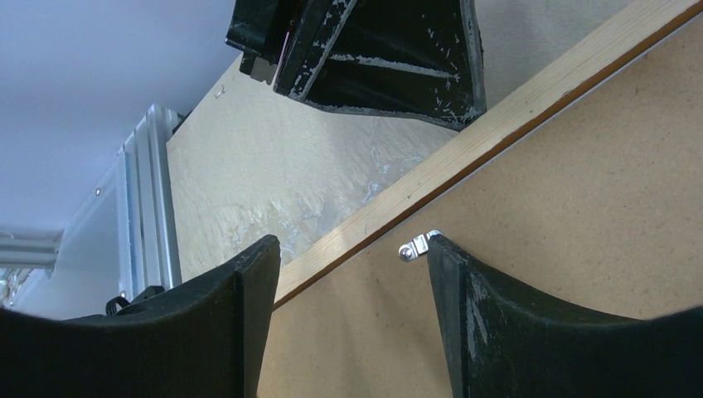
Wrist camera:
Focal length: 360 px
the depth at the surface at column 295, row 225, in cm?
about 22.8 cm
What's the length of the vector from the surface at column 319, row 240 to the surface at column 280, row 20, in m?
about 0.118 m
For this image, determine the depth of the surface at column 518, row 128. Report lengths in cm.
about 13.6 cm
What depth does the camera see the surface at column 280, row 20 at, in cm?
about 10.2 cm
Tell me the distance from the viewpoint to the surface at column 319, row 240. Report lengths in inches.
about 7.7 in
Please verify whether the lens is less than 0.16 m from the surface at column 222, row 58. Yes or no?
no
